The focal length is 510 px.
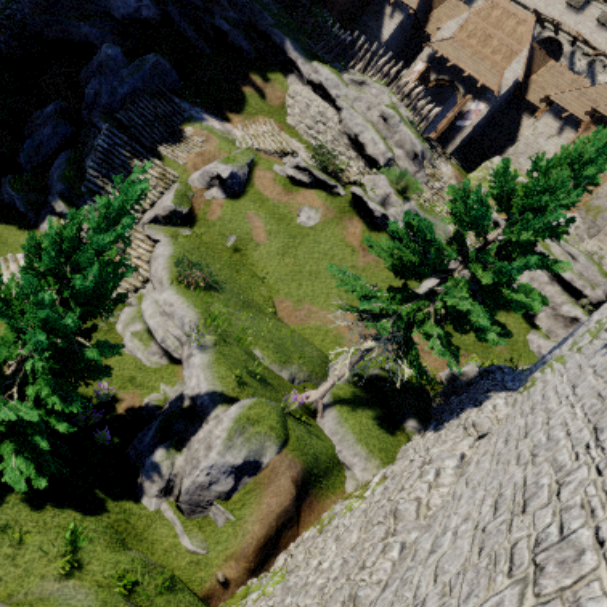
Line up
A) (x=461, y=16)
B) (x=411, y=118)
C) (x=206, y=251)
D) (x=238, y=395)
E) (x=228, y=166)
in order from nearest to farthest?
1. (x=238, y=395)
2. (x=206, y=251)
3. (x=228, y=166)
4. (x=411, y=118)
5. (x=461, y=16)

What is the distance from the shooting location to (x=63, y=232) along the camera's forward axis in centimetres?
902

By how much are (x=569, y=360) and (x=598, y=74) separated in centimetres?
4471

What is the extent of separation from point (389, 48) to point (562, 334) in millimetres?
26073

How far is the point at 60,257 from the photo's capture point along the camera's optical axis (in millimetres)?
9101

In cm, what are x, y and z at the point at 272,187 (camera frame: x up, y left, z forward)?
(575, 177, 2606)

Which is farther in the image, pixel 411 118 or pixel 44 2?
pixel 411 118

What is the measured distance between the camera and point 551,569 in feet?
13.9

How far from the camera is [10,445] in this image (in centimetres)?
1031

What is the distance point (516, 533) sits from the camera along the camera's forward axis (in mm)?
5472

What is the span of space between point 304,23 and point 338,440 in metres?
33.3

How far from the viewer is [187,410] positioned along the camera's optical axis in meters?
13.2

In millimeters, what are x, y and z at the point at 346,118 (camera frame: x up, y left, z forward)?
(10842, -2193, 31719)

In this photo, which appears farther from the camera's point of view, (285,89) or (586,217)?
(285,89)

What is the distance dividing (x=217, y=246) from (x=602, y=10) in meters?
42.9

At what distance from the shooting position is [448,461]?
11074 mm

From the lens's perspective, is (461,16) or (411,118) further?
(461,16)

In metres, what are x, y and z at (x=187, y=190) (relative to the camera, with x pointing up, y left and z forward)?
(5.26, 5.60, 23.84)

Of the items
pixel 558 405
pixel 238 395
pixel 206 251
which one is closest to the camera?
pixel 558 405

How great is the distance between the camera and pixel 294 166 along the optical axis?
86.3 feet

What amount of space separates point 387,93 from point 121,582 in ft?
98.0

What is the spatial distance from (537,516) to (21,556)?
9.43 m

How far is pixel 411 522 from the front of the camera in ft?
30.2
